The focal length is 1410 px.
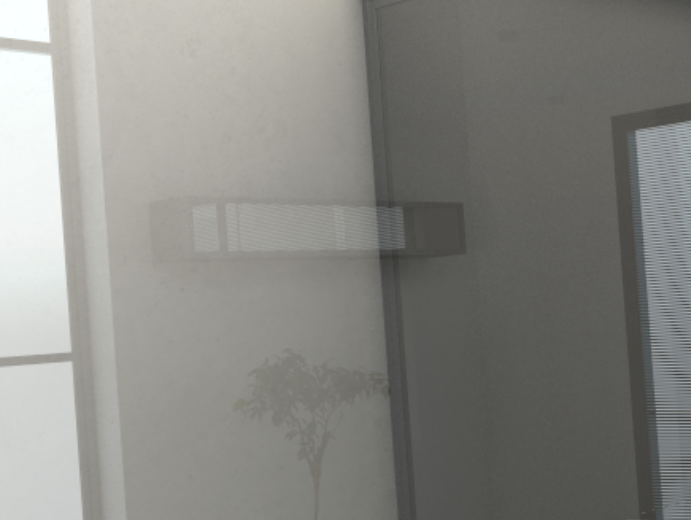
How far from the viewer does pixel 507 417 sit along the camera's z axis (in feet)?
7.76

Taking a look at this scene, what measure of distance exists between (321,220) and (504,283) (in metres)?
0.42

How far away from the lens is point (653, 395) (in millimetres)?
2666

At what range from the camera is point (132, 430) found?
6.08ft

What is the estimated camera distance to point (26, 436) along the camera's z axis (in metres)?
1.75

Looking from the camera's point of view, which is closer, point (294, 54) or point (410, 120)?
point (294, 54)

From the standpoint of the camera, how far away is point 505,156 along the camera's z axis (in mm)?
2416

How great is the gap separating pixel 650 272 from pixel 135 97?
1.19 meters

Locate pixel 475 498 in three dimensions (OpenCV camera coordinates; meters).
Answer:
(0.21, 0.39, 2.29)

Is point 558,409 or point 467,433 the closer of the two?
point 467,433

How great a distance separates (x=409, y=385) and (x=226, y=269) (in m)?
0.39

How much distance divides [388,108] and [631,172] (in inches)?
26.0

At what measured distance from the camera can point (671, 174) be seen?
277 centimetres

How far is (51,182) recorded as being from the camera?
1.80 m

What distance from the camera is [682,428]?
272 centimetres

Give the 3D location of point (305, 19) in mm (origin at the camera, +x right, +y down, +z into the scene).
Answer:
(-57, -355, 2122)

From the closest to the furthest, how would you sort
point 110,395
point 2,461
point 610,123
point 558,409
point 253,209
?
point 2,461 < point 110,395 < point 253,209 < point 558,409 < point 610,123

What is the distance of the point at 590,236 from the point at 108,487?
1104 millimetres

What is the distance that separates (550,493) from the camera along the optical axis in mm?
2426

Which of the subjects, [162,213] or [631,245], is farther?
[631,245]

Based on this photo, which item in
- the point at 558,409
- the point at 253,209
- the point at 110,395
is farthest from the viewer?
the point at 558,409

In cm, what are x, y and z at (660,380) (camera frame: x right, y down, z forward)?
(61, 23, 269)

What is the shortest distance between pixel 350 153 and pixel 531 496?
686 mm
